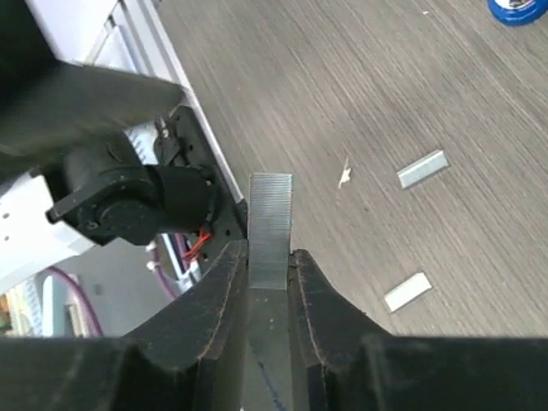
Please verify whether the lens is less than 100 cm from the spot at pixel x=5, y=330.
Yes
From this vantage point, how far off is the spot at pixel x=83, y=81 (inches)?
7.9 in
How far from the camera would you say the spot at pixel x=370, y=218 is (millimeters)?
356 mm
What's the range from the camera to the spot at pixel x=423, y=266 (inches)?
12.8 in
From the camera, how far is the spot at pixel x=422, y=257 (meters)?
0.327 m
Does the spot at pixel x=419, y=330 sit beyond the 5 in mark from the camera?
Yes
